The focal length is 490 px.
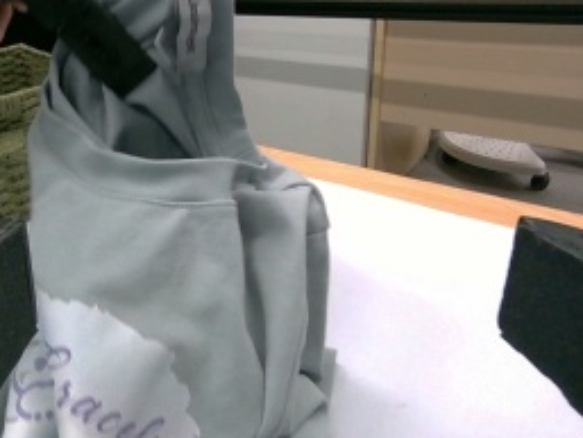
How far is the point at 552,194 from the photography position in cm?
174.4

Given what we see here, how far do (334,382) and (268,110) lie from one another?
4.887 ft

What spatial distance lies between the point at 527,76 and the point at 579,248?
1.387 metres

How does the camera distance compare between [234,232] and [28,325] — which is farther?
[234,232]

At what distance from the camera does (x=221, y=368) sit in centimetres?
19.9

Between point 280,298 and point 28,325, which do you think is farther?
point 280,298

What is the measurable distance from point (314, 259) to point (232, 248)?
0.049 m

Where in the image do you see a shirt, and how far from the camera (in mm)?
[139,253], 189 mm

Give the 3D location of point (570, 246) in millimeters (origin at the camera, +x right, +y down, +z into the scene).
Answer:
(45, 4, 87)

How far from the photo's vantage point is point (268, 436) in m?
0.211

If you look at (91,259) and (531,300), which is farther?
(91,259)

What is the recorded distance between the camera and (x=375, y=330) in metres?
0.318

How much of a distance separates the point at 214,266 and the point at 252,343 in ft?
0.128

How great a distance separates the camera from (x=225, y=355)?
0.659 ft

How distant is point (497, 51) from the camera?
131.3 cm

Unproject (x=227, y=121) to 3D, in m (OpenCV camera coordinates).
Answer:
(-0.031, -0.047, 0.234)

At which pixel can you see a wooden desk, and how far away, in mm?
(538, 46), 1267 mm

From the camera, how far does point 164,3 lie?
0.204 m

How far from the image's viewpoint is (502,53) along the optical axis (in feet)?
4.305
